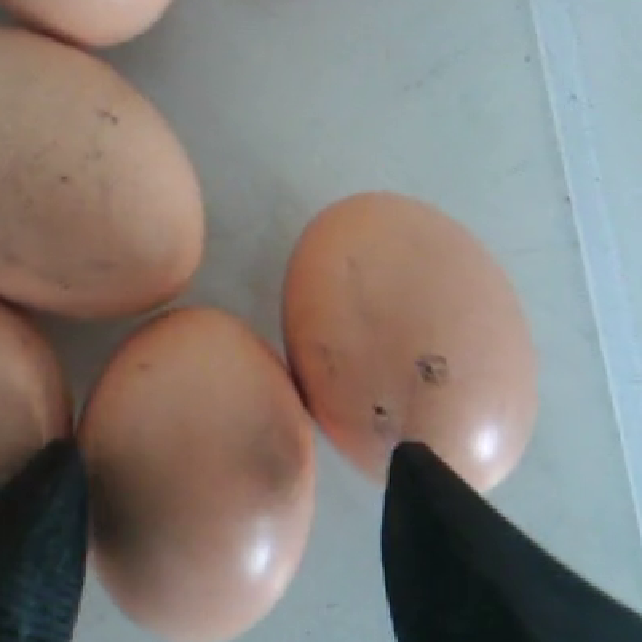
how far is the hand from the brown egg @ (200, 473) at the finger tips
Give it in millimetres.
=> 8 millimeters.
